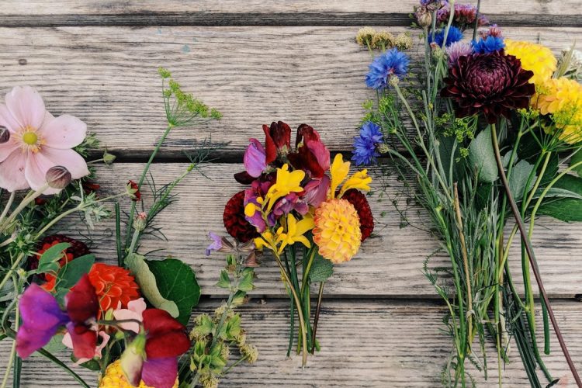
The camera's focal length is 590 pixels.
(1) What width must the gripper clear to close on the burgundy flower at (488, 85)?
Solution: 8.0 cm.
(2) Does the cut flower arrangement at (300, 216) fit in 30 cm of space side to side? Answer yes or no.
Solution: Yes.
(3) Which sits in front relative to the camera, the purple sweet pea flower at (38, 320) or the green leaf at (177, 285)?
Solution: The purple sweet pea flower.
(4) So how long's the purple sweet pea flower at (38, 320)?
Solution: 4.7 cm.
(5) Range to the yellow dahlia at (337, 230)?
Solution: 49.9 cm.
(6) Next: the green stem at (143, 178) or the burgundy flower at (488, 85), which is closer to the camera?
Solution: The burgundy flower.
